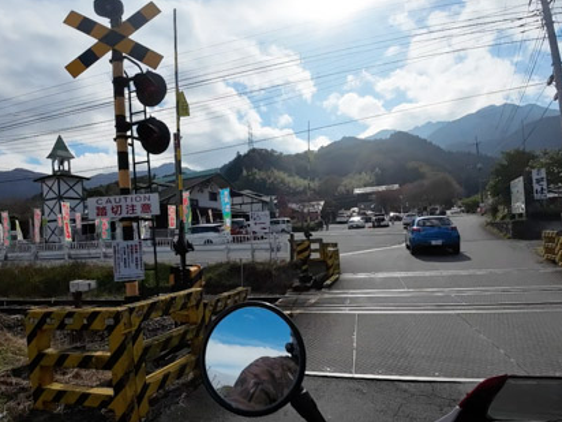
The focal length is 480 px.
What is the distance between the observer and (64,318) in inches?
167

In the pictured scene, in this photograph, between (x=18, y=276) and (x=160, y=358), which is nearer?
(x=160, y=358)

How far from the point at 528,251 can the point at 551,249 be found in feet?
9.92

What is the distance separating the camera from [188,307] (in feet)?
17.1

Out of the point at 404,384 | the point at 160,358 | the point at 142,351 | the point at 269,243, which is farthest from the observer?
the point at 269,243

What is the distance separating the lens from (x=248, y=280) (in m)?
13.6

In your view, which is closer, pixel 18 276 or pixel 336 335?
pixel 336 335

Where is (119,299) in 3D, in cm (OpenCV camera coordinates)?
(-405, 223, 1184)

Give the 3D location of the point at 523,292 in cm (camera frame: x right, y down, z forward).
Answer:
(516, 178, 1044)

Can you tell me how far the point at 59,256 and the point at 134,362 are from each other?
1617 cm

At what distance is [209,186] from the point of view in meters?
54.4

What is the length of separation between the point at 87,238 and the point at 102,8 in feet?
84.9

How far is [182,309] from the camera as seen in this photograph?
5064 millimetres

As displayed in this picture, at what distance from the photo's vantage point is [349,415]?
4106mm

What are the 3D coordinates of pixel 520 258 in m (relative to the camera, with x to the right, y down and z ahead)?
(8.03, 1.65, 16.52)

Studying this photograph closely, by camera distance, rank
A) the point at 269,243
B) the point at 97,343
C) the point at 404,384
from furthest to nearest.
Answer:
the point at 269,243
the point at 97,343
the point at 404,384

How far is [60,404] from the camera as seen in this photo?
4.28 meters

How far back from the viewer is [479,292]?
34.6 ft

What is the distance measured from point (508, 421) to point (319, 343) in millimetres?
5366

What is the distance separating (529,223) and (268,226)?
16429mm

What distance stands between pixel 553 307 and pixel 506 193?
83.5 ft

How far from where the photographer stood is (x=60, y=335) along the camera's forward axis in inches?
320

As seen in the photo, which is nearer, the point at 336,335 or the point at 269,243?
the point at 336,335
